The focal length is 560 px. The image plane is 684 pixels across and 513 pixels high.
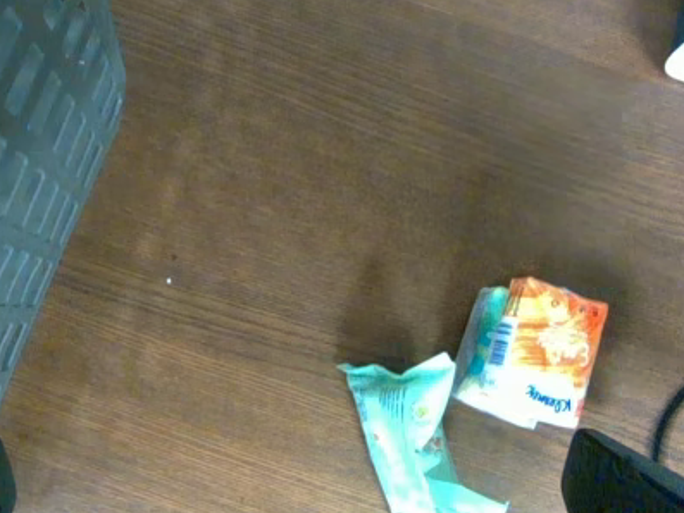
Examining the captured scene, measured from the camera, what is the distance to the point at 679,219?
41.3cm

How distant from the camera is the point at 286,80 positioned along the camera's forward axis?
1.278 ft

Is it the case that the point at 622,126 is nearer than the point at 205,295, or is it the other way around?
the point at 205,295

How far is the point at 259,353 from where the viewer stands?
356 mm

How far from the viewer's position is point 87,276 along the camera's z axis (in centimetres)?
34.8

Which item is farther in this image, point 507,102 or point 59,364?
point 507,102

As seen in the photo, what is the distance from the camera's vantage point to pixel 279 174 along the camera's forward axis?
1.238 ft

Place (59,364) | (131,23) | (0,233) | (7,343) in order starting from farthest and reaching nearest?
(131,23)
(59,364)
(7,343)
(0,233)

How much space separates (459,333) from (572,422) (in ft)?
0.28

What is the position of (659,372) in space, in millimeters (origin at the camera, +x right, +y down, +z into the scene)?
(212, 79, 393)

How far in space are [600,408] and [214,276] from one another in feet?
0.89

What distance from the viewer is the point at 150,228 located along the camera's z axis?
1.178 ft

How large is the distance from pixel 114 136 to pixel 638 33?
385mm

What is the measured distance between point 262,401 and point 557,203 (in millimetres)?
242

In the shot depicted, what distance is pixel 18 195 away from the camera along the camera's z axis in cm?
23.4

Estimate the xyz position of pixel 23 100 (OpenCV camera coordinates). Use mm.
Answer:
(-123, -60, 207)

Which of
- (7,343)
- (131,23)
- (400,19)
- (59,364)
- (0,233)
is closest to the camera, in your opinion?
(0,233)

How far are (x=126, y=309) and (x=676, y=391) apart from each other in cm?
36.9

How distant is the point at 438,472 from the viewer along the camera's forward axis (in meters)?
0.33

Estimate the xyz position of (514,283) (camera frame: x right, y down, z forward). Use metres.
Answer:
(0.102, 0.016, 0.344)

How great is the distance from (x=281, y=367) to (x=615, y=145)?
283 millimetres

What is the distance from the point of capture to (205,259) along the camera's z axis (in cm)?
36.1

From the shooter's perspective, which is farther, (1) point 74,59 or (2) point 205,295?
(2) point 205,295
